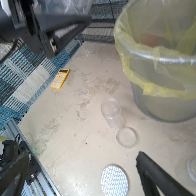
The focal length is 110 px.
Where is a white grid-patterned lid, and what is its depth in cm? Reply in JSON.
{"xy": [114, 180], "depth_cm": 34.2}
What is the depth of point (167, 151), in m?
0.327
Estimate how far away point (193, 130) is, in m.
0.326
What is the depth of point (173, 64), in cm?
16.2
